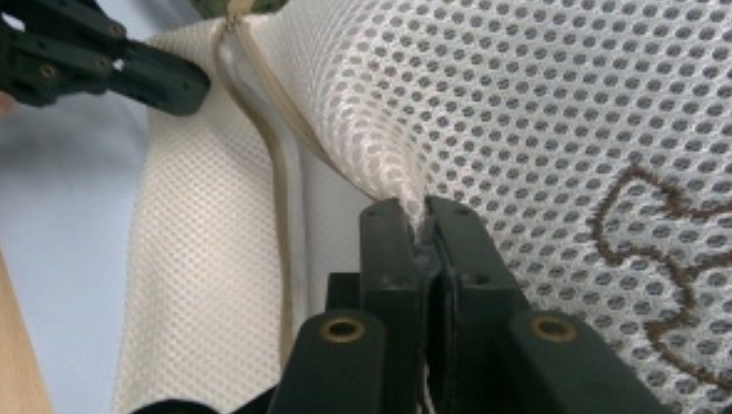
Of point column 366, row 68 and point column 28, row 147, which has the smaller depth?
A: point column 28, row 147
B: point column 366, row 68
B
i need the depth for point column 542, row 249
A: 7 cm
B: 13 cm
B
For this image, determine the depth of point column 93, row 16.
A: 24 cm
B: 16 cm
A
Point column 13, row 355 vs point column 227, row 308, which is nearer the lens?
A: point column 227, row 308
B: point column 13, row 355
A
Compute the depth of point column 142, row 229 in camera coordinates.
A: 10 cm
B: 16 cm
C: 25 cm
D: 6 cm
C
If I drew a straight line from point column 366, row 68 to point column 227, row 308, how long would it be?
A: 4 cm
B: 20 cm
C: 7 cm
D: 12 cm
D
